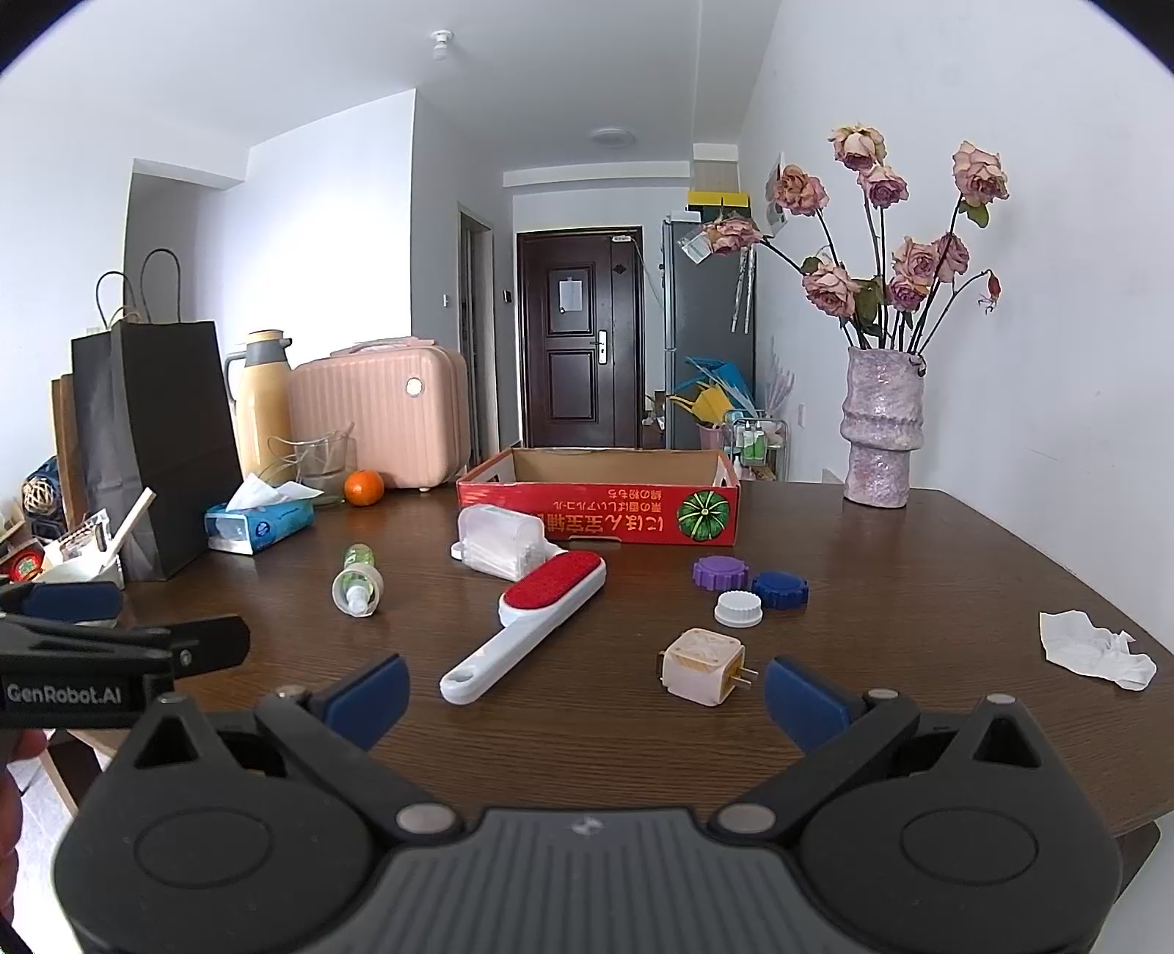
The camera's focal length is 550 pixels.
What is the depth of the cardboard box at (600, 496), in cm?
63.3
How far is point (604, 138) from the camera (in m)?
3.454
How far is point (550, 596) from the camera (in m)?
0.436
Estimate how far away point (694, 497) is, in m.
0.595
